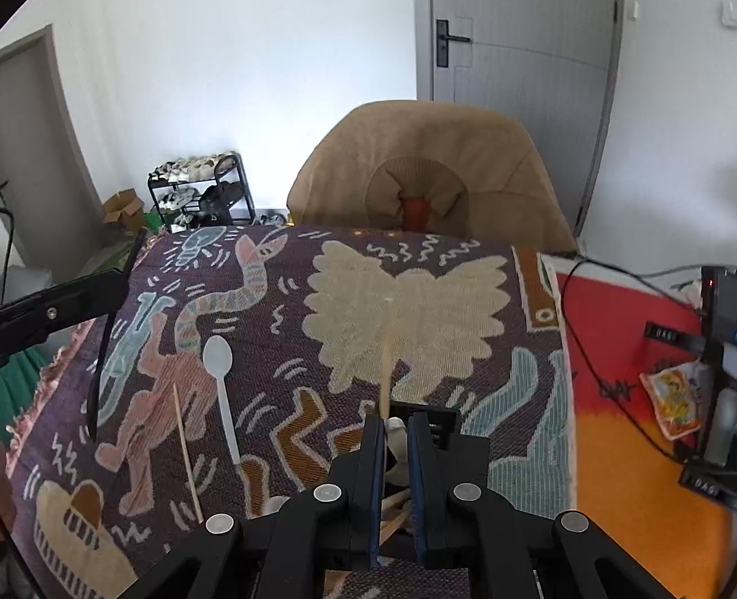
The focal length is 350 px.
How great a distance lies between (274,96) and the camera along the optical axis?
1.55 m

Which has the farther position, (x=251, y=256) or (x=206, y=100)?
(x=206, y=100)

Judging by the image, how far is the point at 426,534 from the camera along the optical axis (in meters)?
0.07

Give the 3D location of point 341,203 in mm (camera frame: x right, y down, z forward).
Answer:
(-57, -195, 689)

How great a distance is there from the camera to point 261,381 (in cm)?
34.8

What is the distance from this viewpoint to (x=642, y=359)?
0.32m

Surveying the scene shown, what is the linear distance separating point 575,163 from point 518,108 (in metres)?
0.38

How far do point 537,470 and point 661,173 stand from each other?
3.556ft

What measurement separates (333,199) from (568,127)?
129.1 centimetres

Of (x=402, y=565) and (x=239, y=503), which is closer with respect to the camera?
(x=402, y=565)

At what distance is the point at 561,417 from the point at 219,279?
47.6 centimetres

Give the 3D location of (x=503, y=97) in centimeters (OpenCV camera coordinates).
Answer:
(57.7, -92.5, 129.3)

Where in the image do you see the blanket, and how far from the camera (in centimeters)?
(331,316), 40.8 centimeters

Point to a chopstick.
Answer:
(386, 355)

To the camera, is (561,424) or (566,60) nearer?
(561,424)

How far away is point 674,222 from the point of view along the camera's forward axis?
701mm

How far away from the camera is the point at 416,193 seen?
649 mm

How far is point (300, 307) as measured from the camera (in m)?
0.42

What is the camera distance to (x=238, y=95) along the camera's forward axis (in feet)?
5.17
